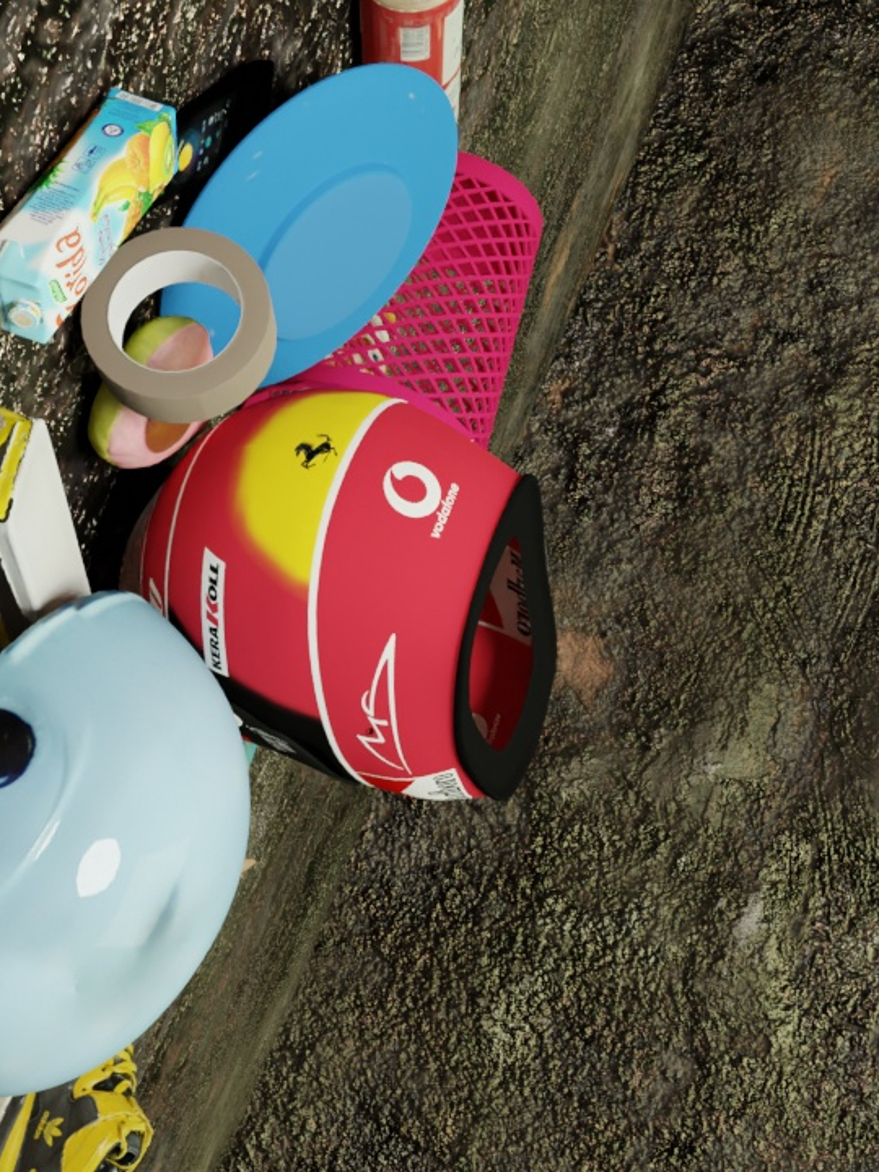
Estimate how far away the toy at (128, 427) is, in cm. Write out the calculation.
Edge pixels: (198, 322), (115, 466)
Actual span ≈ 9.1 cm
Span in pixels = sqrt((198 - 115)^2 + (466 - 322)^2) = 166 px
Focal length ≈ 1490 px
Distance from the camera = focal length * actual span / span in pixels = 1490 * 9.1 / 166 = 81.7 cm
